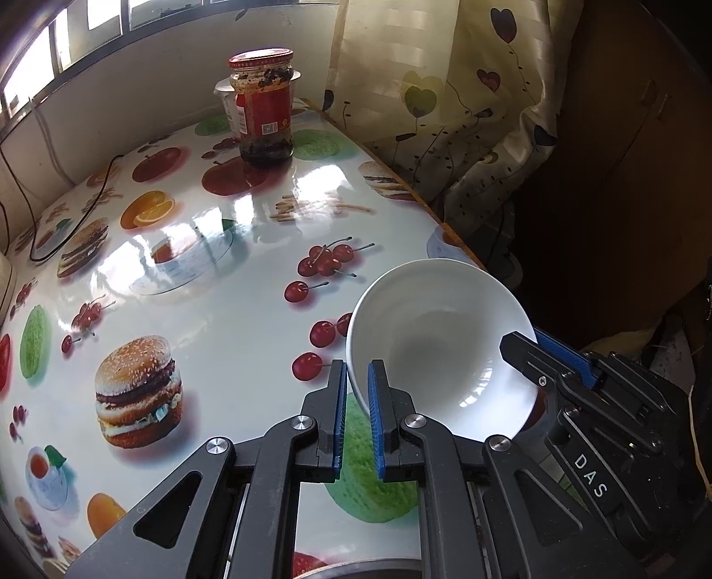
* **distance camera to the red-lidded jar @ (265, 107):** 8.4 in
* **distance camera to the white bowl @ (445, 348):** 6.4 in
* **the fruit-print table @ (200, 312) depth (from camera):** 7.3 in
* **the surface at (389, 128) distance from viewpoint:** 14.8 in
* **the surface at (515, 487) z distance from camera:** 1.9 in
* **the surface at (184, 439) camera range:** 5.5 in
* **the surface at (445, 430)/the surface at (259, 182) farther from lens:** the surface at (259, 182)
